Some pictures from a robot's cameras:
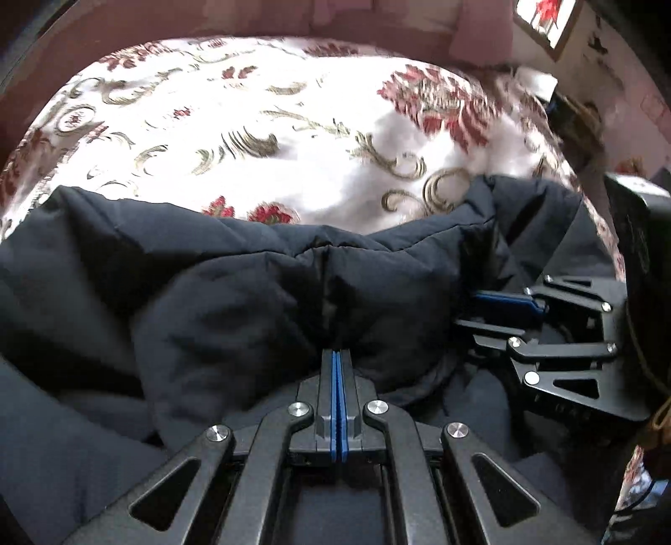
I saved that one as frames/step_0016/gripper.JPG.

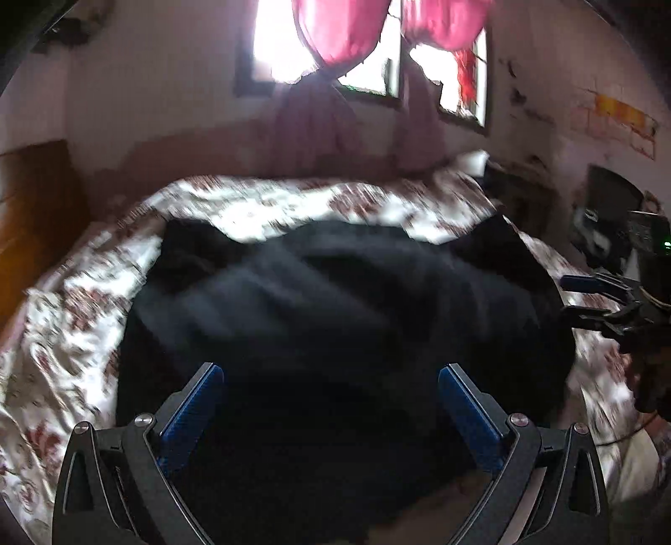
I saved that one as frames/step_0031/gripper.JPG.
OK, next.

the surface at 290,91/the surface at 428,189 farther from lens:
the surface at 428,189
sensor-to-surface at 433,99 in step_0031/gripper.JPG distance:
112.1 centimetres
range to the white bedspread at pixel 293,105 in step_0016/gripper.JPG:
19.4 centimetres
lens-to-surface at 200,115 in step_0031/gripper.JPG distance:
85.2 centimetres
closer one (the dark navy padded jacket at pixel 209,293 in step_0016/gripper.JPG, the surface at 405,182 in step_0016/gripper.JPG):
the dark navy padded jacket at pixel 209,293 in step_0016/gripper.JPG
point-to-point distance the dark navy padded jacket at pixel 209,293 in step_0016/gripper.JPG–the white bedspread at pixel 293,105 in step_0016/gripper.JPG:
20.1 centimetres
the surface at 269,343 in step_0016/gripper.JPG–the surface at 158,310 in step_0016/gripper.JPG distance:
5.1 centimetres
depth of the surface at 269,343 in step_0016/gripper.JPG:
10.4 centimetres
